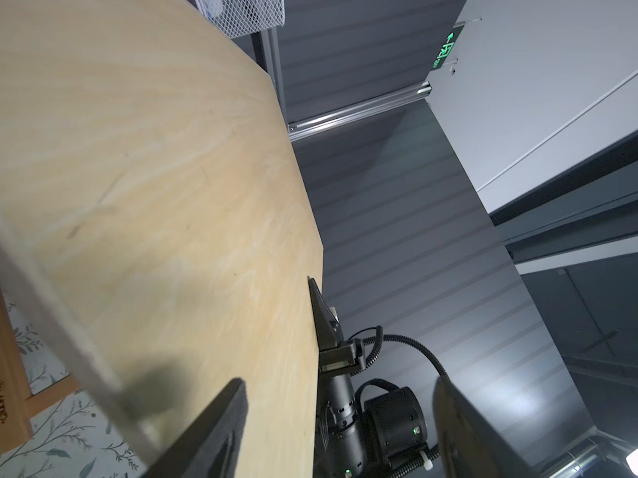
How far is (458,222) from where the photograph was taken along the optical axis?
0.740 meters

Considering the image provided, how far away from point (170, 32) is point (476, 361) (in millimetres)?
807

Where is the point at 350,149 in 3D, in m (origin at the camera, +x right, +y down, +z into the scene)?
(0.094, -0.244, 0.780)

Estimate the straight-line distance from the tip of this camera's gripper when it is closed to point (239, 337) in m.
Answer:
0.059

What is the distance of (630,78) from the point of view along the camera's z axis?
3.647ft

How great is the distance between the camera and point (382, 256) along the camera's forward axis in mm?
712

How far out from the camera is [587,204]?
72.09 inches

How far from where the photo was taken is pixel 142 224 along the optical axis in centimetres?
9.2

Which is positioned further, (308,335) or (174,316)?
(308,335)

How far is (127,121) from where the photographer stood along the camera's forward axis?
0.319ft

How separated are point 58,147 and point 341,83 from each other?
2.373 ft

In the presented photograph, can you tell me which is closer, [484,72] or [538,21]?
[538,21]

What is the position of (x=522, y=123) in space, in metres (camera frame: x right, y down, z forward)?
(1.316, -0.701, 1.636)

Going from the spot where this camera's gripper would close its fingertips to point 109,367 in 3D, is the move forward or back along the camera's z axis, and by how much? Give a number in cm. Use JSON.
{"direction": "back", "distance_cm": 2.5}

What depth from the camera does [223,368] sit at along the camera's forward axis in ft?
0.374

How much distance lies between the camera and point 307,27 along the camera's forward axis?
524mm

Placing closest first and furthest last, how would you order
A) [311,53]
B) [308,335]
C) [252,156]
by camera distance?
[252,156]
[308,335]
[311,53]

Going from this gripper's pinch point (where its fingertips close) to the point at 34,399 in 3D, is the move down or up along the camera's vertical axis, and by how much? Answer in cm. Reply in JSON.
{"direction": "down", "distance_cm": 10.5}

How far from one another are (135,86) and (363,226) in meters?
0.653

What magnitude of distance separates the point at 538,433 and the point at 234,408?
0.884 meters

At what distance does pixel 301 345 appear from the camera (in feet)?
0.735

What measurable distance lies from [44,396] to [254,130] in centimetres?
34.0

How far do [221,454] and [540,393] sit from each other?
880 millimetres

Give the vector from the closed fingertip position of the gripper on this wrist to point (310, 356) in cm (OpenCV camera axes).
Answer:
(-1.3, 4.9, 14.7)

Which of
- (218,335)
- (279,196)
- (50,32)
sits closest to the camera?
(50,32)

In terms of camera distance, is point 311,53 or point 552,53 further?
point 552,53

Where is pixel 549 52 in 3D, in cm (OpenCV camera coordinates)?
(126.1, -95.6, 137.1)
